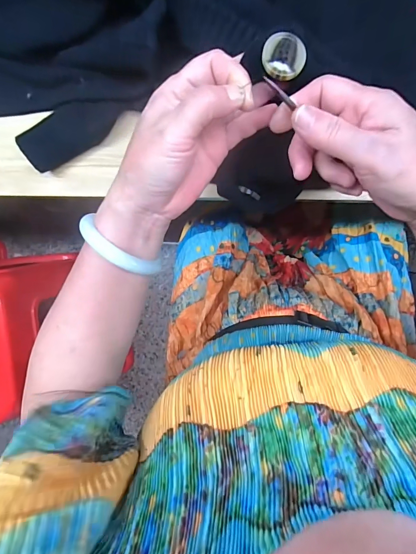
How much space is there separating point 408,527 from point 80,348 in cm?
23.9

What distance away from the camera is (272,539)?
0.519 ft

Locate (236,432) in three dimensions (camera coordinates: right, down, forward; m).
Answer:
(0.018, 0.098, 0.211)

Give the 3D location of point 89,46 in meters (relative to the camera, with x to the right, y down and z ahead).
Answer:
(-0.120, -0.234, 0.355)

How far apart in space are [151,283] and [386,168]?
989 mm

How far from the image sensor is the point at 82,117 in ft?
1.281

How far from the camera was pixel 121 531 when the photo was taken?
172 mm

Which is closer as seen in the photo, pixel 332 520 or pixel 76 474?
pixel 332 520

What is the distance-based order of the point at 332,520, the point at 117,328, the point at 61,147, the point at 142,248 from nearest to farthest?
the point at 332,520 → the point at 142,248 → the point at 117,328 → the point at 61,147

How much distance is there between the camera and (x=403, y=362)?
23.4cm

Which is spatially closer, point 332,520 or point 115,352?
point 332,520

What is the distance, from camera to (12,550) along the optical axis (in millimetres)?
140

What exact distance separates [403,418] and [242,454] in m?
0.099

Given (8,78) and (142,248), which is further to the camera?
(8,78)

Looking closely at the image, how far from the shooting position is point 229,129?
0.246 metres

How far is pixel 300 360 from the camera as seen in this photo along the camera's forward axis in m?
0.240

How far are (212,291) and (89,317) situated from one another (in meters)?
0.251

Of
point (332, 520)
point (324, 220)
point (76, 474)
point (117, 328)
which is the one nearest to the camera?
point (332, 520)

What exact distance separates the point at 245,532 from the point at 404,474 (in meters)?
0.093

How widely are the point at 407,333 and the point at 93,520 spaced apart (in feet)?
1.621

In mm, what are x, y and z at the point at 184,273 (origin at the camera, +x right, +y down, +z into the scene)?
(-39, -5, 571)

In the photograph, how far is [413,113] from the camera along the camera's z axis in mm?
192

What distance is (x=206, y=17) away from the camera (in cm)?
29.3
